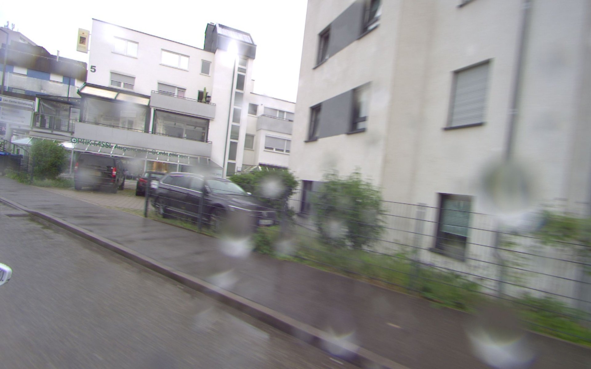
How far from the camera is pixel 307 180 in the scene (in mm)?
11798

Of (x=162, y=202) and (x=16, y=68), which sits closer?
(x=162, y=202)

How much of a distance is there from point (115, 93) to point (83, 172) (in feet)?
45.9

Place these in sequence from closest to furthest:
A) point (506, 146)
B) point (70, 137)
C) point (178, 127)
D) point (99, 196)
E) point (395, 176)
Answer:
point (506, 146) < point (395, 176) < point (99, 196) < point (70, 137) < point (178, 127)

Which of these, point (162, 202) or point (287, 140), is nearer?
point (162, 202)

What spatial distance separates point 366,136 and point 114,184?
13844 mm

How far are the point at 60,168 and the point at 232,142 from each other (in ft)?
48.7

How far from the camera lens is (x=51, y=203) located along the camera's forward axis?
9984 mm

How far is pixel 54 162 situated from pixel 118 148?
9.57m

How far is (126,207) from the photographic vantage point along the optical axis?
11.7 meters

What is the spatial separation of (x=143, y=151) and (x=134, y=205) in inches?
575

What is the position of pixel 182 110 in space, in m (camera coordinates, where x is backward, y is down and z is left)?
(-26.92, -6.99, 10.10)

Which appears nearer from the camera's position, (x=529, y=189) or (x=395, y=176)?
(x=529, y=189)

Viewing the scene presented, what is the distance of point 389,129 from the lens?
772 centimetres

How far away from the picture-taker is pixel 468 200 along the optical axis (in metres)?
6.76

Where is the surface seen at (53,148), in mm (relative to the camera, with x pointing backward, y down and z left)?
(-16029, -2243, 12852)

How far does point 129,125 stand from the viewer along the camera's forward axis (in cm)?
2546

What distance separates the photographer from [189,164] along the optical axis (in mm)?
26372

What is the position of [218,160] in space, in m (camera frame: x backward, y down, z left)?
(-28.74, -2.91, 7.39)

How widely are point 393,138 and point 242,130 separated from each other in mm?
23418

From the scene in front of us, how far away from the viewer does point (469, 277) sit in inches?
250

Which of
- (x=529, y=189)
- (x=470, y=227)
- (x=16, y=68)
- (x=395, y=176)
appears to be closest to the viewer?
(x=529, y=189)

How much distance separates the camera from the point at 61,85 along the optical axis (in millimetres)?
44171
